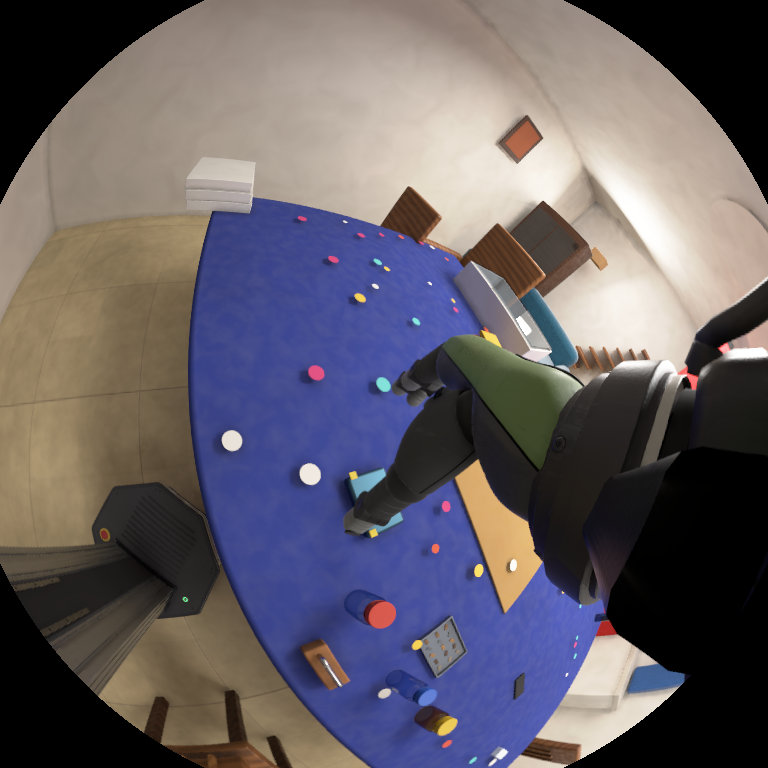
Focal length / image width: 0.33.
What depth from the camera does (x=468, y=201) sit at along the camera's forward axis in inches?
98.74

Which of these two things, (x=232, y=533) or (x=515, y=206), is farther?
(x=515, y=206)

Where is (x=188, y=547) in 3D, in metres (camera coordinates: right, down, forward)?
(-0.668, 0.558, 0.562)

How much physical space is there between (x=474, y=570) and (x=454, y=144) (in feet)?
10.591

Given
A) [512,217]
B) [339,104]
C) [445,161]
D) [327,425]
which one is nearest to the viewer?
[327,425]

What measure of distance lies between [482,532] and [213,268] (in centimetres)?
111.3

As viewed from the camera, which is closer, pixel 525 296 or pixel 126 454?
pixel 126 454

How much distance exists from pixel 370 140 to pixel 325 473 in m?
2.590

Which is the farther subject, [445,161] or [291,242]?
[445,161]

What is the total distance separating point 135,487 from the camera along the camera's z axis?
1.775ft

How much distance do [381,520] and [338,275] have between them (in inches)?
34.82

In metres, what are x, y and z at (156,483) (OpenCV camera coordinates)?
(-0.806, 0.353, 0.601)

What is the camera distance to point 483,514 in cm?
66.0

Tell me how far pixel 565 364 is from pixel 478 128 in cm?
289.2

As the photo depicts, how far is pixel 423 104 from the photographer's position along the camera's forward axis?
125.7 centimetres

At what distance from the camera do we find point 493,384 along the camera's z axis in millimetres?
75

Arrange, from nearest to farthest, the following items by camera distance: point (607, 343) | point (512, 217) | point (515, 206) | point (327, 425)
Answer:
point (327, 425) < point (515, 206) < point (512, 217) < point (607, 343)

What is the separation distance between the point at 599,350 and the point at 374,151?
4.362 m

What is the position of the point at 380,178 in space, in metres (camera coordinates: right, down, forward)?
(-0.035, -2.055, 1.978)

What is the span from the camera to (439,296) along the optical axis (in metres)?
1.194

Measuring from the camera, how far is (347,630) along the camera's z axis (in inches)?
13.45

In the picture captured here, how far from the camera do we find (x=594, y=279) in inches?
121.97

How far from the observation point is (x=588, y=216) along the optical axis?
2849mm
